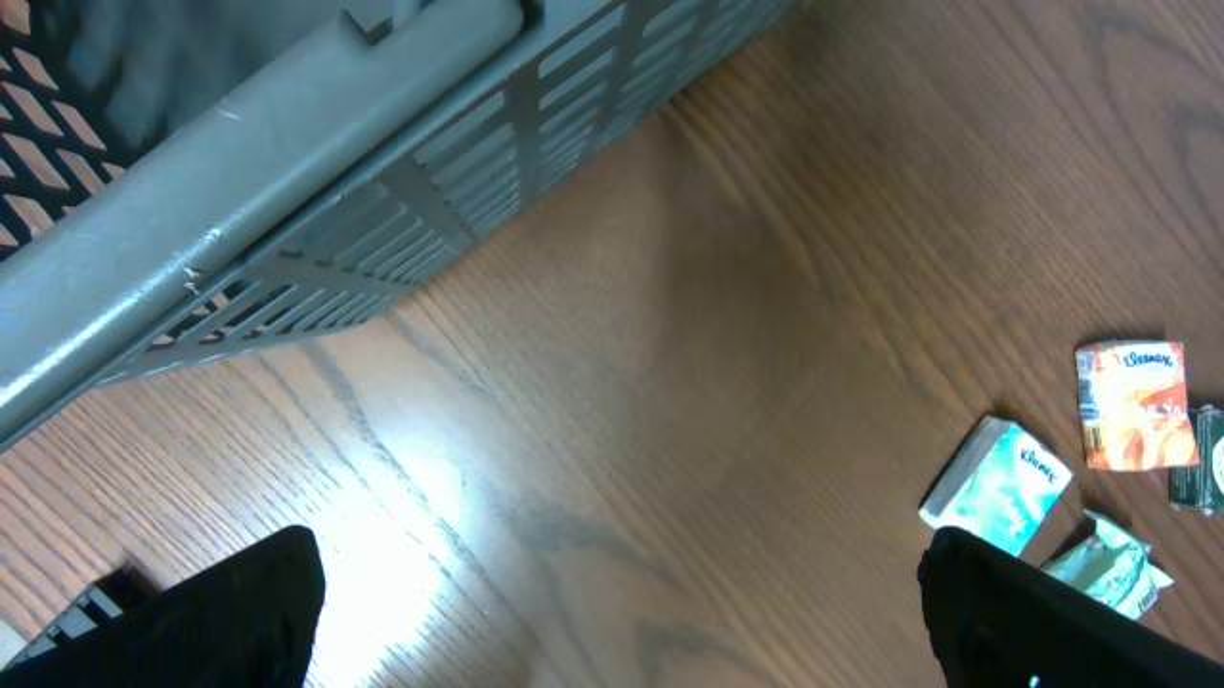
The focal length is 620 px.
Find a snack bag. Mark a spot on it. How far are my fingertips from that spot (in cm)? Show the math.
Where the fingertips would meet: pixel (610, 565), depth ≈ 9.5 cm
Snack bag: pixel (1133, 371), depth ≈ 35.4 cm
Forward = object depth − fingertip depth = 35.4 − 9.5 = 25.9 cm
Right of the fingertips ≈ 29.9 cm
Down from the fingertips ≈ -1.9 cm
Distance = √(forward² + right² + down²) = √(25.9² + 29.9² + (-1.9)²) = 39.6 cm
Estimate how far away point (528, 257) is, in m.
0.35
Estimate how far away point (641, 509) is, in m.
0.36
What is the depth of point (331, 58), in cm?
10.8
